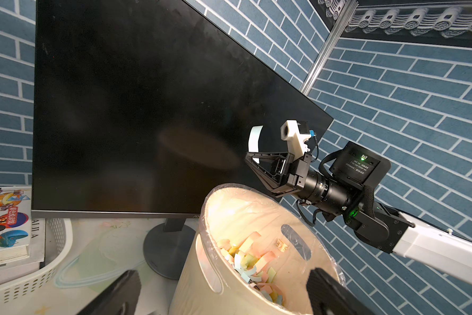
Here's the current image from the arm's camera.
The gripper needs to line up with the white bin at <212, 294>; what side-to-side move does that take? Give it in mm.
15 millimetres left, approximately.

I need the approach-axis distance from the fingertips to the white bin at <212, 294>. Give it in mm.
Around 88 millimetres forward.

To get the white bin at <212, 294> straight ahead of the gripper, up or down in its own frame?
Move the gripper down.

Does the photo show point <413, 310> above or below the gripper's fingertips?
In the photo, point <413, 310> is below the gripper's fingertips.

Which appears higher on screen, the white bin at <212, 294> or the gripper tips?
The gripper tips are higher in the image.

